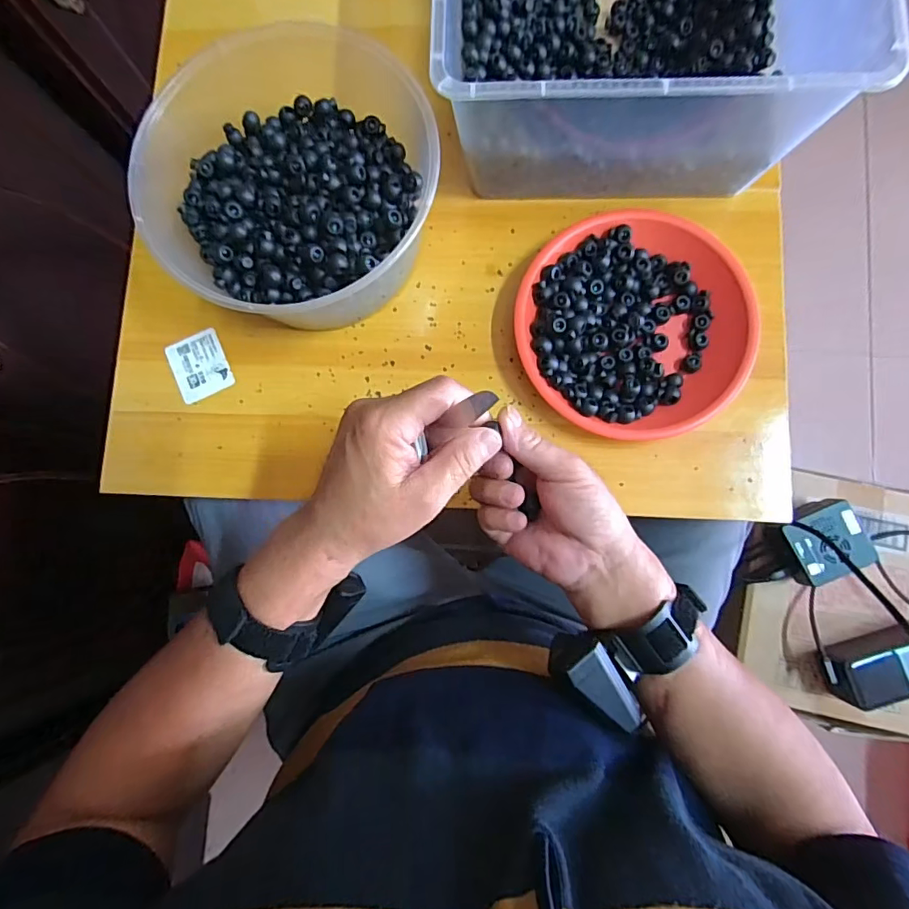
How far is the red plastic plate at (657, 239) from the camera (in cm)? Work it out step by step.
Opposite edges: (513, 326), (760, 326)
Physical size ≈ 21.3 cm
Apparent size = 760 - 513 = 247 px
Focal length ≈ 500 px
Distance = focal length × physical size / apparent size = 500 × 21.3 / 247 = 43.1 cm
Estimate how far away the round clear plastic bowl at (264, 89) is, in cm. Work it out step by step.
Opposite edges: (128, 175), (440, 175)
Physical size ≈ 26.5 cm
Apparent size = 440 - 128 = 312 px
Distance = focal length × physical size / apparent size = 500 × 26.5 / 312 = 42.5 cm
